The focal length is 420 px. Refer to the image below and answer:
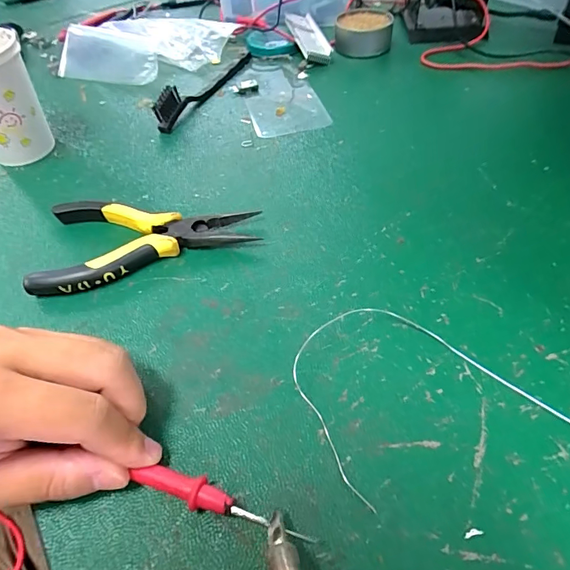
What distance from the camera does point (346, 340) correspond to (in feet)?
0.802

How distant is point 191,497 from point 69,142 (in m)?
0.349

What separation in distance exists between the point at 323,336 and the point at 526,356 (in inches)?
4.36

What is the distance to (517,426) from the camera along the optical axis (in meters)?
0.207

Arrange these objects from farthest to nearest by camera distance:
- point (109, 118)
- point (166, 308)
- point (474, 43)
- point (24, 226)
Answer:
point (474, 43), point (109, 118), point (24, 226), point (166, 308)

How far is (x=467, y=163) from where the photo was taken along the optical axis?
346 millimetres

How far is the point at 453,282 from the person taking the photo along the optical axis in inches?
10.54

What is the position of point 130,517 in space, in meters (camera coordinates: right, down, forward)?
(-0.070, 0.106, 0.192)

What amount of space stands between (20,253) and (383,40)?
422mm

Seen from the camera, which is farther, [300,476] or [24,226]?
[24,226]

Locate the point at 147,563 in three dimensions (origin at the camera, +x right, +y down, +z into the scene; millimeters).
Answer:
(-58, 119, 180)

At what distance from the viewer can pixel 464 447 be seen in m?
0.202

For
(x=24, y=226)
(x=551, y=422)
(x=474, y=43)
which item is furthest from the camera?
(x=474, y=43)

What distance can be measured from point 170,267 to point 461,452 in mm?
206

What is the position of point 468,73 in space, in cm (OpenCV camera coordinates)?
(18.8, -21.7, 43.6)

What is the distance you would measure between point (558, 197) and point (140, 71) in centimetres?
43.0

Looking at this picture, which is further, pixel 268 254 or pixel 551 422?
pixel 268 254

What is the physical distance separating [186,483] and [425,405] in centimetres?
12.3

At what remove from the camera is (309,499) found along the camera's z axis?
0.633 feet

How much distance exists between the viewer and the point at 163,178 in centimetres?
35.9

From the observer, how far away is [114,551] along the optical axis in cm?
18.4

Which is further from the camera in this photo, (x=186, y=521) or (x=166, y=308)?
(x=166, y=308)

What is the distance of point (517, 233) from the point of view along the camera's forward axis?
288 mm
